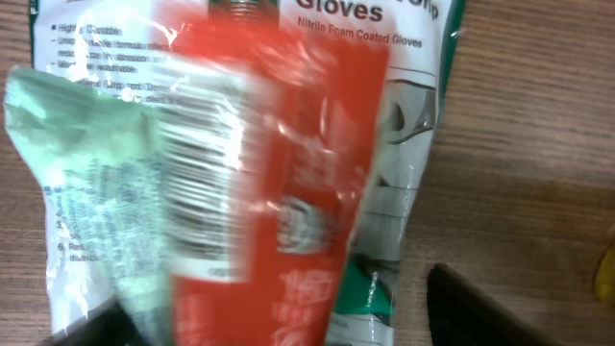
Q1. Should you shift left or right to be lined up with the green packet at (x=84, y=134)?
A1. left

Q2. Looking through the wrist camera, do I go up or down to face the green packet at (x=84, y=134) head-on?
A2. up

